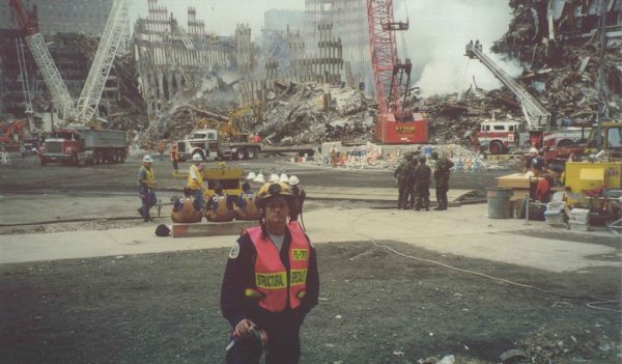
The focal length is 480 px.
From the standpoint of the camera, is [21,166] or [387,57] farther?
[387,57]

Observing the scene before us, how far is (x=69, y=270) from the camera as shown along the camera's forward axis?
7.60 metres

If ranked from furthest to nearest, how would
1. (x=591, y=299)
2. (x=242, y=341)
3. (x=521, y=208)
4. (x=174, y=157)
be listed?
(x=174, y=157)
(x=521, y=208)
(x=591, y=299)
(x=242, y=341)

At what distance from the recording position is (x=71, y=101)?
60.2 metres

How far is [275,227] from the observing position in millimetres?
2877

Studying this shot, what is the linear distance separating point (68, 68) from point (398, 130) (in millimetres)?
53911

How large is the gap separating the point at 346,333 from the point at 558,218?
809cm

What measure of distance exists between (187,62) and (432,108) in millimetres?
40249

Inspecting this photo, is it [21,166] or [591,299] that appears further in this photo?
[21,166]

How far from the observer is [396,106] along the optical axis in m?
43.7

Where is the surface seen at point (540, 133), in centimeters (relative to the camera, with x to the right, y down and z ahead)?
(1471, -312, 3083)

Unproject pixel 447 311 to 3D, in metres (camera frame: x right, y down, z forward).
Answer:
(1.61, 1.53, 5.69)

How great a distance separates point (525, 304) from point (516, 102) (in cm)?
4533

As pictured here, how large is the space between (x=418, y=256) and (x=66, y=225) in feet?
28.1

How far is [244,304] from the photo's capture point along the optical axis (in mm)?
2834

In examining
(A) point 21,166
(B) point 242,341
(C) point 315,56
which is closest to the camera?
(B) point 242,341

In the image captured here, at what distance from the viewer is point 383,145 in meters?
34.7

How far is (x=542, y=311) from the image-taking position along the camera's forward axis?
223 inches

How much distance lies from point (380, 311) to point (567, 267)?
12.5 ft

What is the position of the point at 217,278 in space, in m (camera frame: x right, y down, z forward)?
(-1.39, 1.42, 7.11)

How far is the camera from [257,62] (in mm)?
65750

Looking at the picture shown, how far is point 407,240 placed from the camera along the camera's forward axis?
9984 mm

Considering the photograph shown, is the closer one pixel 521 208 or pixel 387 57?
pixel 521 208
